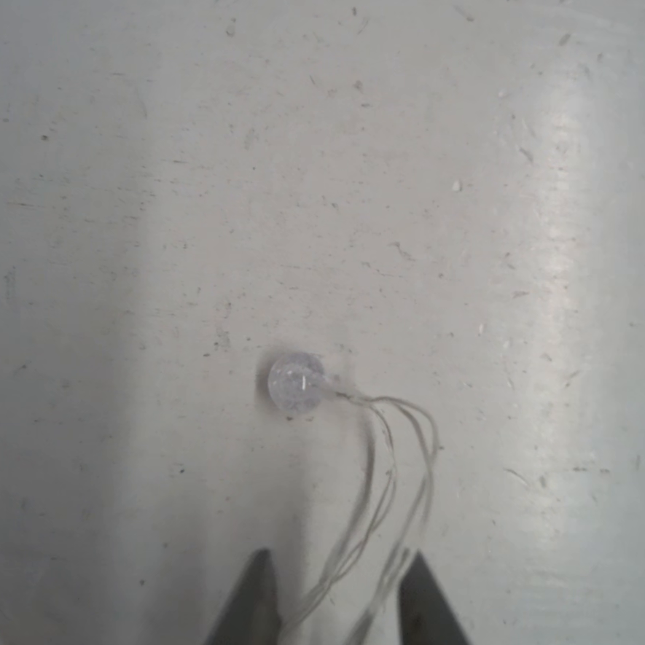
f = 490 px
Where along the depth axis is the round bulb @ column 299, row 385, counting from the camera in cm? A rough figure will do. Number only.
14
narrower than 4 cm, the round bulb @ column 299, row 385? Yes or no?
Yes
